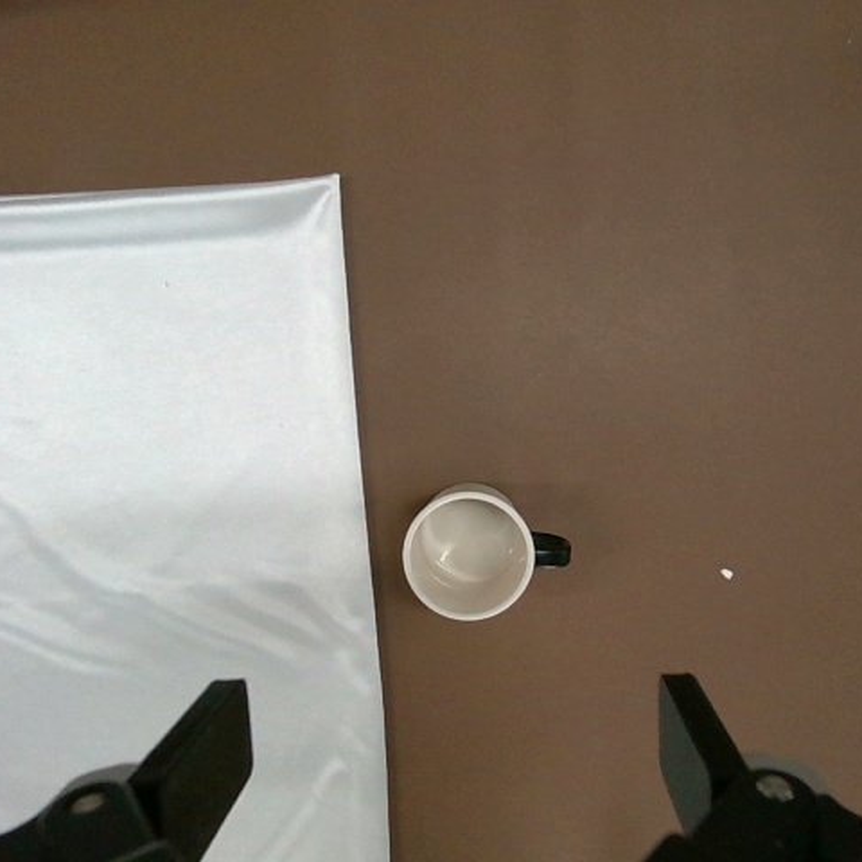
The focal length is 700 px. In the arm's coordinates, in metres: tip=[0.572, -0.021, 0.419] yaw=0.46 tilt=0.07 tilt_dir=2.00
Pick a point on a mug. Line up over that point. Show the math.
Mug: pixel (469, 554)
Spot straight below the gripper: (481, 496)
Gap right in the image ≈ -0.012 m
Gap up in the image ≈ -0.060 m
Image right, in the arm's axes = (cos(yaw), sin(yaw)) = (cos(0.46), sin(0.46)) = (0.896, 0.444)
Image up, in the arm's axes = (-sin(yaw), cos(yaw)) = (-0.444, 0.896)
Move = gap right * image right + gap up * image up = -0.012 * (0.896, 0.444) + (-0.060) * (-0.444, 0.896) = (0.016, -0.059) m
Target = tip + move = (0.572, -0.021) + (0.016, -0.059) = (0.588, -0.080) m
Distance to move = sqrt(0.016^2 + (-0.059)^2) = 0.061 m
Lined up before moving (within 0.02 m)? 0.061 >= 0.02, so no
